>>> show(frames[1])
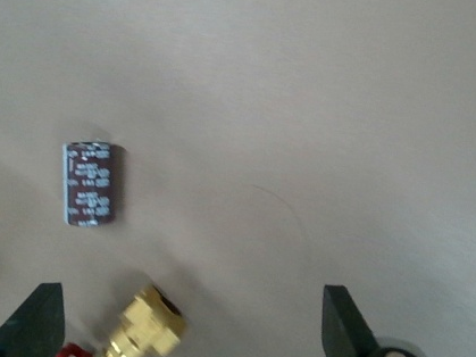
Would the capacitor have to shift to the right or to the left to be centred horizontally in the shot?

Right.

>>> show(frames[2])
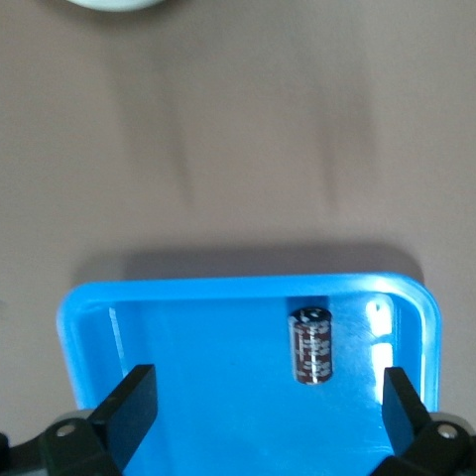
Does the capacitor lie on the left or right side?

Right.

